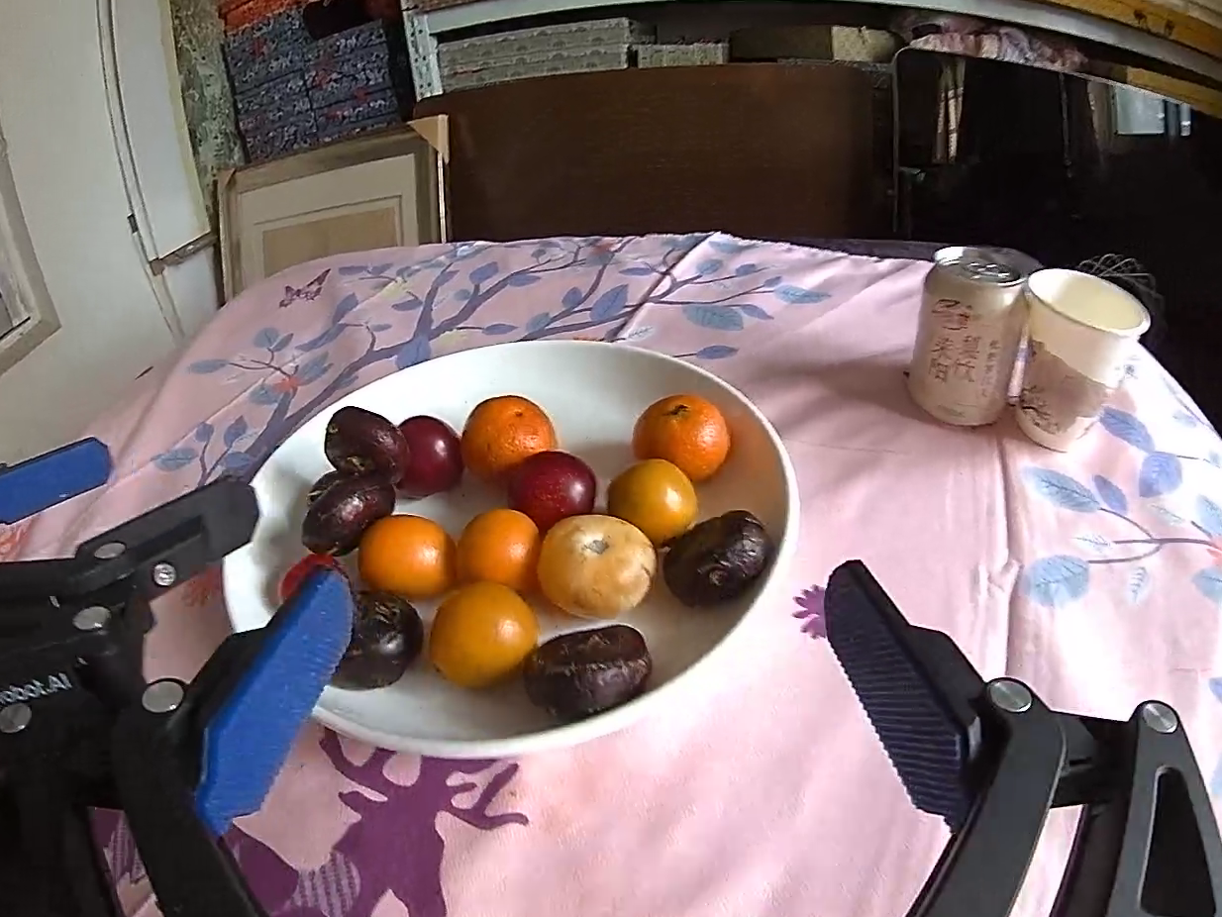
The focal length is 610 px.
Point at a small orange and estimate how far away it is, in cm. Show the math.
Pixel: (682, 428)
Opposite edges: (641, 415), (728, 452)
Apparent size = √((728 - 641)² + (452 - 415)²) = 95 px
Real size ≈ 4.3 cm
Distance from the camera = focal length · real size / apparent size = 610 · 4.3 / 95 = 27.6 cm
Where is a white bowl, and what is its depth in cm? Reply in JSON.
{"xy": [594, 388], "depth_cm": 35.0}
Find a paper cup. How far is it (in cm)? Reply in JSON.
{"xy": [1083, 326], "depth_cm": 22.4}
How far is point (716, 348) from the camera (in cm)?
40.0
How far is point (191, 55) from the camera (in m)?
1.112
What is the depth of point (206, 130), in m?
1.229
